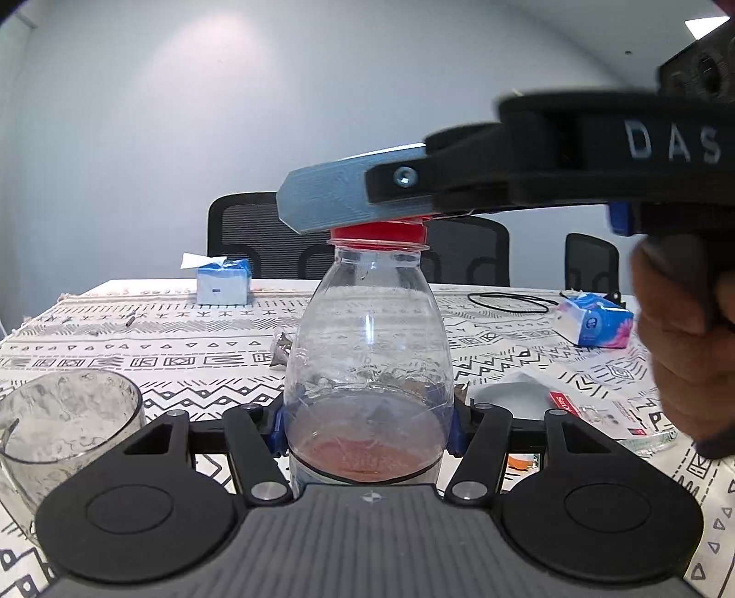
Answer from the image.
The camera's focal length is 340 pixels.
please estimate depth for point x=336, y=139
In mm, please. A rough figure will do. Leave out the unit.
1545

What's the length of the vector from point x=336, y=139 to point x=234, y=460? In mm, please. A rough figure will do. Leave out the unit.
1737

What's the depth to point x=360, y=315? In mm, please. A rough figure will do. Leave out the unit.
100

Which one's nearer, point x=91, y=347 or point x=518, y=309?
point x=91, y=347

